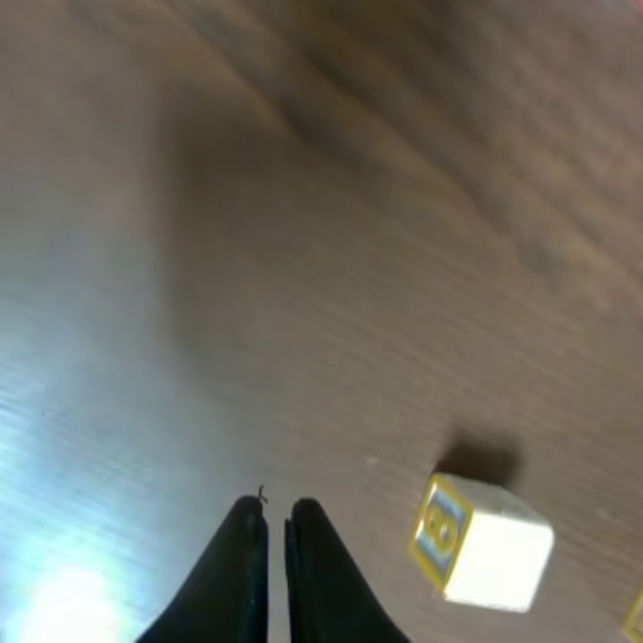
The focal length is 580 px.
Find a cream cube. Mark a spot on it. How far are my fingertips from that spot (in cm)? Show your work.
Where the fingertips would meet: at (272, 528), depth ≈ 9.5 cm
Cream cube: at (486, 540), depth ≈ 17.6 cm
Forward = object depth - fingertip depth = 17.6 - 9.5 = 8.1 cm
Right of the fingertips ≈ 6.5 cm
Down from the fingertips ≈ 3.3 cm
Distance = √(forward² + right² + down²) = √(8.1² + 6.5² + 3.3²) = 10.9 cm
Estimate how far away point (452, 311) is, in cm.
19.5
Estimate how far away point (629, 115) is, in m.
0.20
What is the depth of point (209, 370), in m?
0.18
